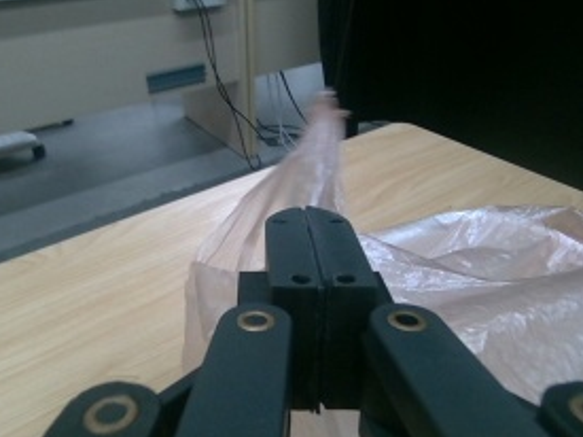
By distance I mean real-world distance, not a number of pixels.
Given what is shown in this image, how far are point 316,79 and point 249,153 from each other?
50.2 cm

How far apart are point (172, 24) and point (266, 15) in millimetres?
345

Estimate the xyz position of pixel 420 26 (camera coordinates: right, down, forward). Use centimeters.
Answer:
(33.7, -50.4, 123.3)

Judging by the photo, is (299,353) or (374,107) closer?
(299,353)

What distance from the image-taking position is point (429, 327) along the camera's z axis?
7.2 cm

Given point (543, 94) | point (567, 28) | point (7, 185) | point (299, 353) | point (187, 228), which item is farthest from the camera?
point (7, 185)

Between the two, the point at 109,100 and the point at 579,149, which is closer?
the point at 579,149

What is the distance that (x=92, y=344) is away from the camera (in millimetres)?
322

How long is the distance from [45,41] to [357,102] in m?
0.936

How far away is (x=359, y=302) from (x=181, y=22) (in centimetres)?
150.6

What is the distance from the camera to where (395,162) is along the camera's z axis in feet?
1.863

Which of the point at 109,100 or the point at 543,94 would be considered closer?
the point at 543,94

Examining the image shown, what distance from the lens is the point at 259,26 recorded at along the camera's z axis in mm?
1577

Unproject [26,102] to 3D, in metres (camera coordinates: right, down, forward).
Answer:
(-0.754, -0.329, 1.246)

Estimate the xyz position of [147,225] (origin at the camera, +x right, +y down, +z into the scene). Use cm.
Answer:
(-14.3, 0.7, 44.5)

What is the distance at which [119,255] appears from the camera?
1.329ft

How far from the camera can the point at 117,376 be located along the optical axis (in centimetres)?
30.1

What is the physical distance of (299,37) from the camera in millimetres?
1698

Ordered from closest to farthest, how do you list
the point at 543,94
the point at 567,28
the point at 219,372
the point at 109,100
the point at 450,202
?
the point at 219,372 < the point at 450,202 < the point at 567,28 < the point at 543,94 < the point at 109,100

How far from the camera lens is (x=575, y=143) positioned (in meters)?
1.003

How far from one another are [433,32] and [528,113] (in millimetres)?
325

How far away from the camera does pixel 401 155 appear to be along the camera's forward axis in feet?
1.912

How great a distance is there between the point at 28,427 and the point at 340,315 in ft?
0.906
